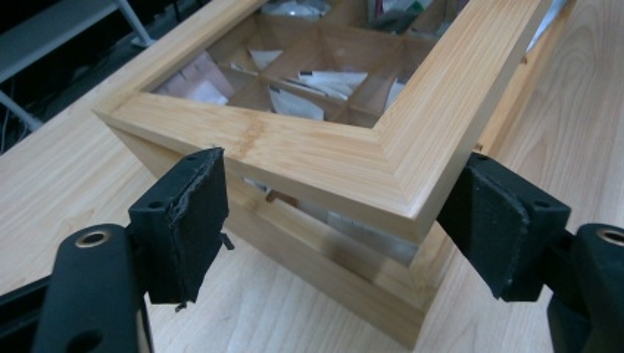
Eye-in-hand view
In this photo, of the spot at (43, 218) and the spot at (93, 58), the one closer to the camera is the spot at (43, 218).
Of the spot at (524, 325) and the spot at (156, 171), the camera is closer to the spot at (524, 325).
The distance from the camera to the spot at (415, 218) is 7.0 cm.
In this image, the depth of the spot at (321, 97) is roughly 18.7 cm.
The spot at (328, 33) sits 23.8 cm from the camera.
The direct distance between the spot at (524, 325) and the spot at (93, 58) works out to 238.1 cm.
The distance of the spot at (156, 171) from the spot at (321, 97) is about 15.4 cm.
